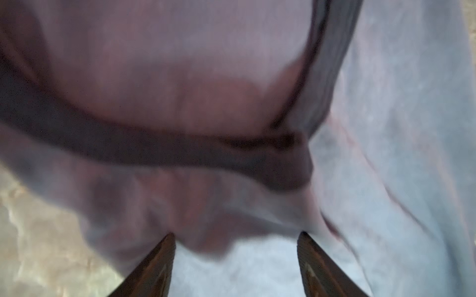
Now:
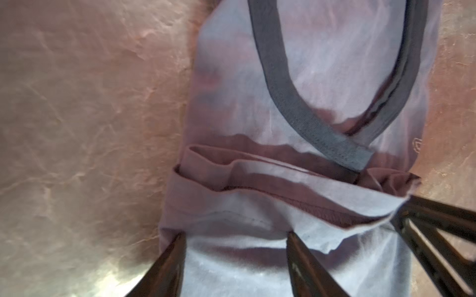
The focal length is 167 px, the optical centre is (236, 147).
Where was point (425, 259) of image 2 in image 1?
moved
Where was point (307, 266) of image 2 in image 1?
on the gripper
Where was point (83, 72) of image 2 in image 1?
out of view
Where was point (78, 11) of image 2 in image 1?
out of view
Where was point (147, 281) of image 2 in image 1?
on the gripper
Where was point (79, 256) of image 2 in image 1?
out of view
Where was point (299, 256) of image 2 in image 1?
on the gripper
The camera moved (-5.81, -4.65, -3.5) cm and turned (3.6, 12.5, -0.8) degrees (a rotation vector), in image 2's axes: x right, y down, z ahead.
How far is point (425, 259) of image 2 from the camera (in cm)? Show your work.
Same point in image 1: it moved, so can't triangulate
Depth ~ 13.3 cm
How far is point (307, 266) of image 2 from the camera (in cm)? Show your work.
Same point in image 1: it moves with the camera, so can't triangulate
Depth ~ 6.9 cm
